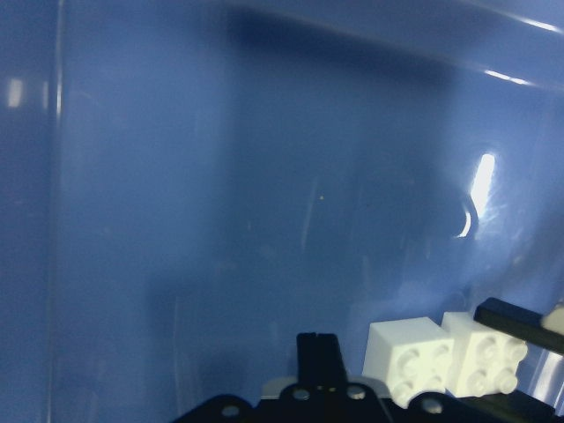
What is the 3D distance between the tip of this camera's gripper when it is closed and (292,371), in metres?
0.027

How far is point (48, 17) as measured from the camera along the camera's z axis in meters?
0.117

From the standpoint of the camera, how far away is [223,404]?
0.106 meters

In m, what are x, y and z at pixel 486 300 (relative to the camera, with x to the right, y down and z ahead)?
(0.095, 0.041, 0.192)

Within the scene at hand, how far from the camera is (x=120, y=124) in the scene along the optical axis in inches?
5.21

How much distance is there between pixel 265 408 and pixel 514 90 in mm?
165

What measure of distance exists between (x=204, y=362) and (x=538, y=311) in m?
0.184

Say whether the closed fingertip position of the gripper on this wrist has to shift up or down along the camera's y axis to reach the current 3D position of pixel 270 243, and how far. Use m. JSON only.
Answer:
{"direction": "up", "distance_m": 0.045}

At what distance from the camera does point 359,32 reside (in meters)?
0.147

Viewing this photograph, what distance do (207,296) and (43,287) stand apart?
56 mm

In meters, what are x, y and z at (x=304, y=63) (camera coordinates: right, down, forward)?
(0.007, -0.054, 0.146)

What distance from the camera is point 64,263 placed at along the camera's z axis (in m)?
0.138

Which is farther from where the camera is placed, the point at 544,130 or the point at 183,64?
the point at 544,130

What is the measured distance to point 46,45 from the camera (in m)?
0.119

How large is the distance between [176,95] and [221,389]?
12.0 cm

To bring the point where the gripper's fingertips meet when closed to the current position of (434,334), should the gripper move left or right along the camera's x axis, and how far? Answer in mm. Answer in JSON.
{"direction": "right", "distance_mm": 55}

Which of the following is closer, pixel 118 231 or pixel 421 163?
pixel 118 231

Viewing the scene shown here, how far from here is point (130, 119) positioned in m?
0.133

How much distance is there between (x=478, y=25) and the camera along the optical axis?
0.158m

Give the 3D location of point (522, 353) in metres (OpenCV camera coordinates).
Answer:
(0.111, 0.065, 0.190)

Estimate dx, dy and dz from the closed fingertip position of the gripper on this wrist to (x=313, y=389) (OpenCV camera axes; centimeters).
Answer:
(-0.4, -0.7, -4.3)

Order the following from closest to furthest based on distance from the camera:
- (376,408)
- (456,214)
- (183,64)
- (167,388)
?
(376,408)
(183,64)
(167,388)
(456,214)

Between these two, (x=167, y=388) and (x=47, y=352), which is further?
(x=167, y=388)

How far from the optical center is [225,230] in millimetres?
154

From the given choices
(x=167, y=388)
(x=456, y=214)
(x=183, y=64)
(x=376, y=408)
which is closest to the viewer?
(x=376, y=408)

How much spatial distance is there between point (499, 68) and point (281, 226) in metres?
0.114

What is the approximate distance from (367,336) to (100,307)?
0.381 feet
